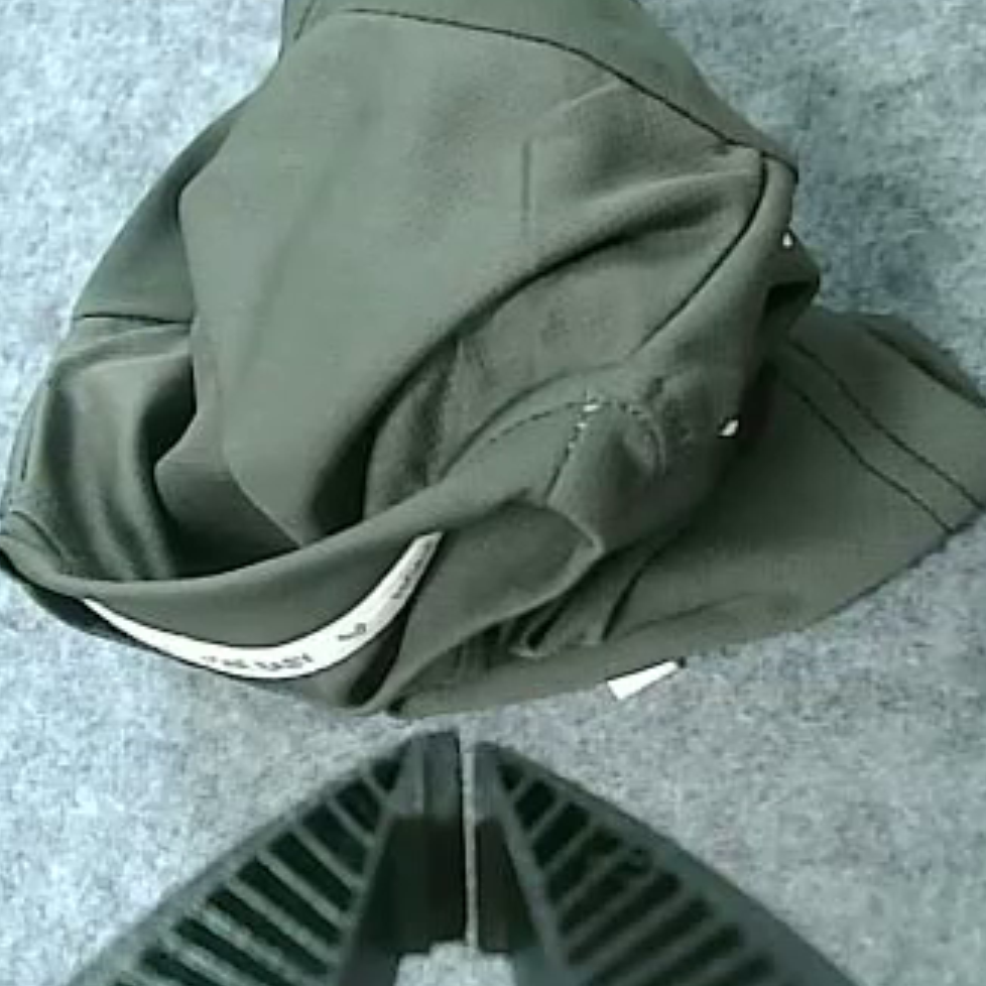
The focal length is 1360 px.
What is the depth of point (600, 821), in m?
0.119
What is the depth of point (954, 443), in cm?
22.8
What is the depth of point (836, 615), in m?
0.243
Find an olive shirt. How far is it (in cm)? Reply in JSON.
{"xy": [455, 325], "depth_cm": 19.8}
